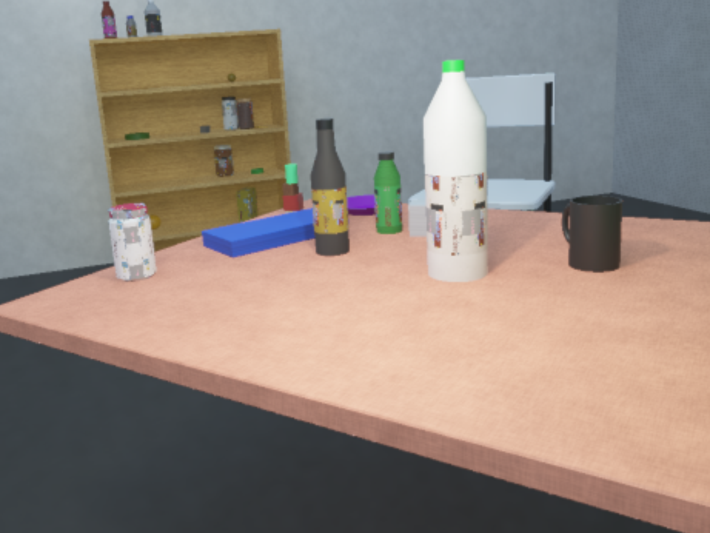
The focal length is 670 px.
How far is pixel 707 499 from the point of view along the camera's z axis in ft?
1.655

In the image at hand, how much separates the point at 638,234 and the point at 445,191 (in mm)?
424

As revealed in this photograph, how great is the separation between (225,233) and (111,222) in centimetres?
23.5

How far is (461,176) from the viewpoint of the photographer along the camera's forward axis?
3.098 ft

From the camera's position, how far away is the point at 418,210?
48.79 inches

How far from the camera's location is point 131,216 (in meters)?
1.038

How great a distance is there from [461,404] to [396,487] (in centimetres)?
98.1

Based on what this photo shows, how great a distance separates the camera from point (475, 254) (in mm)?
982

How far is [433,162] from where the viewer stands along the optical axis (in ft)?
3.134

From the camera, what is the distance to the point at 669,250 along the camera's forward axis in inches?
42.86

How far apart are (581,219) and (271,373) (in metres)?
0.524

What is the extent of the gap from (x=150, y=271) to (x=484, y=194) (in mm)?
539

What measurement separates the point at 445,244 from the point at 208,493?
0.924 m

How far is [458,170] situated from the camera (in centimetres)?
94.2

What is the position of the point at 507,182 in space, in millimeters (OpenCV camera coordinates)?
(570, -317, 2564)

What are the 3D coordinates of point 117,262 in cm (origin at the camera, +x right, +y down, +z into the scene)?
(-38.2, -0.6, 106.0)

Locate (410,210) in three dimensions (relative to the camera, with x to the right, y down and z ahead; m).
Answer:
(0.101, -0.104, 1.242)

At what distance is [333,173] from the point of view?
3.660 feet
